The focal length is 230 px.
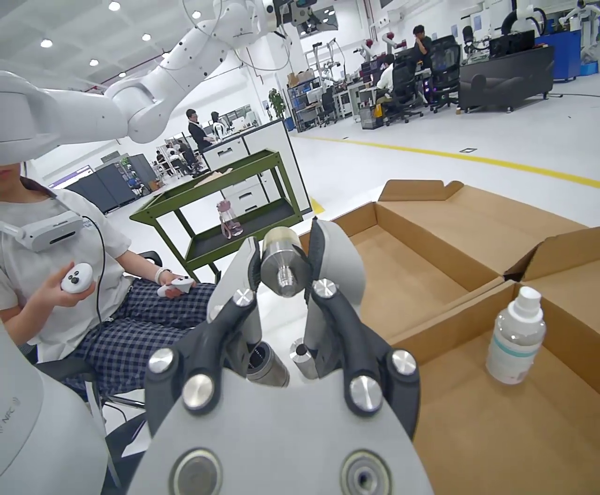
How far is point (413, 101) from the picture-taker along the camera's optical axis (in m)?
3.789

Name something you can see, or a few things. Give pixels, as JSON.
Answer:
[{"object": "small metal cylinder", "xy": [281, 273]}]

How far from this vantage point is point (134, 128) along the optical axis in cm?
48.7

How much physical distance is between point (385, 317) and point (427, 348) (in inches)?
3.51

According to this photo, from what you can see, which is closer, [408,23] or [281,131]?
[281,131]

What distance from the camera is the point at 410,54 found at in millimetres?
3514

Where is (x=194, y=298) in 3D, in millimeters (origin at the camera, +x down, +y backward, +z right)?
(198, -735, -315)

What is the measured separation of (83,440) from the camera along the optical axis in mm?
312

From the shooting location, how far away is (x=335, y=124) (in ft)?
18.932

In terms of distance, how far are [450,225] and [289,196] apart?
80.7cm

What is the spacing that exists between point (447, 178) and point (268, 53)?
19.113 ft

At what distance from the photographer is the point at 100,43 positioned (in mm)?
4073

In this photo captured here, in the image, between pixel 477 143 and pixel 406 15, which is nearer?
pixel 477 143

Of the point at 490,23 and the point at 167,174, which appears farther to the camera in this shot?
the point at 167,174

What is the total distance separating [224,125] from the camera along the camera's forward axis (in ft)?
18.236

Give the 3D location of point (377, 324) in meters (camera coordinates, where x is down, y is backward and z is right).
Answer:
(0.137, -0.352, 0.139)

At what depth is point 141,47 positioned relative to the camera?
4.729m

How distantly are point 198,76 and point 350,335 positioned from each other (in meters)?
0.647
